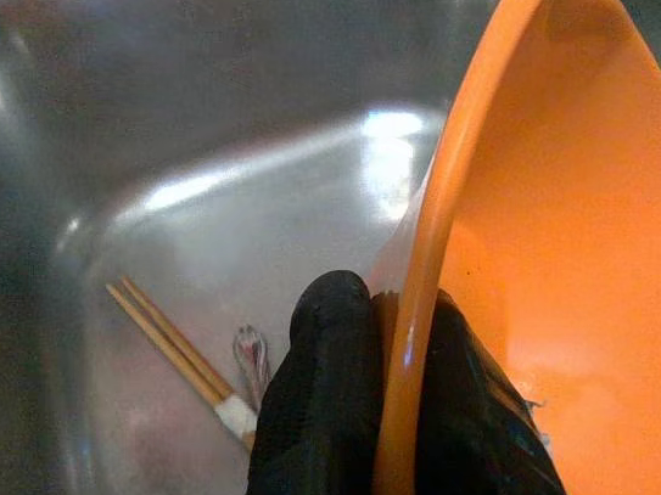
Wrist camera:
### Depth-wise, which is further back, pixel (640,94) or pixel (533,373)?
Pixel (533,373) is further.

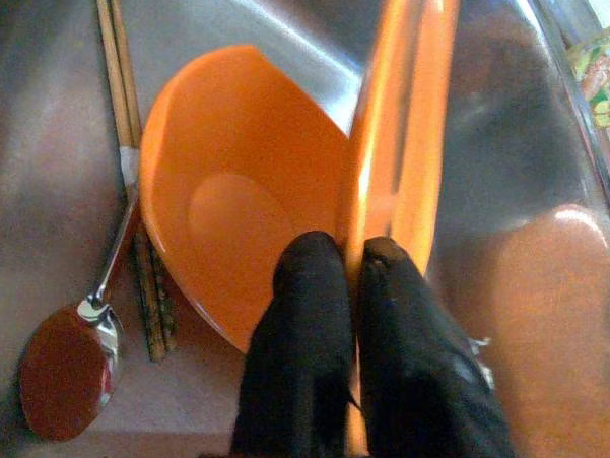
### Depth-wise, which is further back, pixel (278,77) or pixel (569,174)?
Pixel (569,174) is further.

